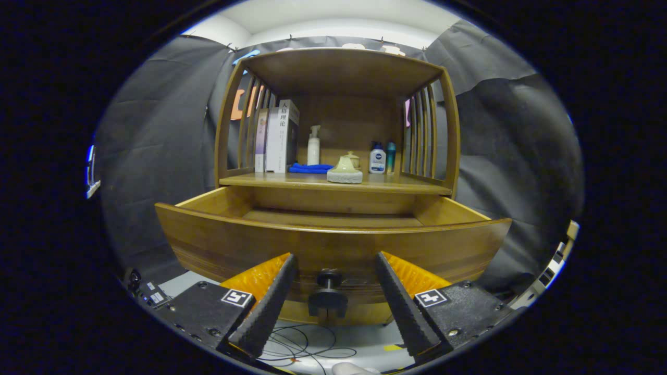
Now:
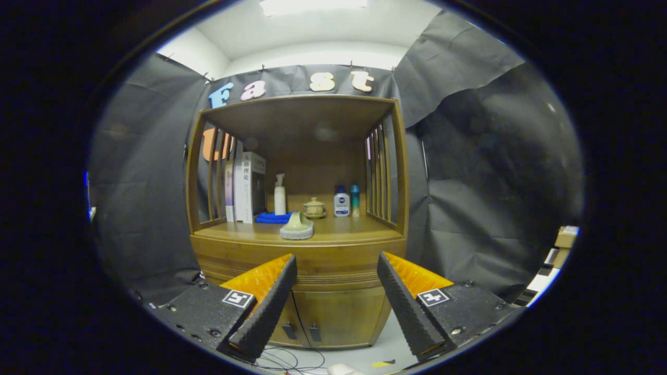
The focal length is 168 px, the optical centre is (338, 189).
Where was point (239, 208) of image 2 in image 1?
[271, 156]
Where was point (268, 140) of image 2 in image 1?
[303, 95]
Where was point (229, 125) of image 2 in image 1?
[267, 74]
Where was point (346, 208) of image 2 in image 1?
[382, 165]
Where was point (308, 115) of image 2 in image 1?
[355, 69]
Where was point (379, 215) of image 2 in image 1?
[419, 173]
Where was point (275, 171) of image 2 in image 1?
[310, 123]
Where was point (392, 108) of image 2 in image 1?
[441, 74]
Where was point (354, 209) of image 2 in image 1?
[388, 168]
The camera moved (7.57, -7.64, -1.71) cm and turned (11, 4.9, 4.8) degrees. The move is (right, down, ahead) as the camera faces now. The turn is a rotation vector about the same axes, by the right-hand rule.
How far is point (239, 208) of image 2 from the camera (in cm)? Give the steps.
Match in image 1: (271, 156)
Lens distortion: too large to triangulate
Estimated depth: about 49.6 cm
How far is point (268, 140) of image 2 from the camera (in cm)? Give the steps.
Match in image 1: (303, 95)
Lens distortion: too large to triangulate
Estimated depth: about 66.1 cm
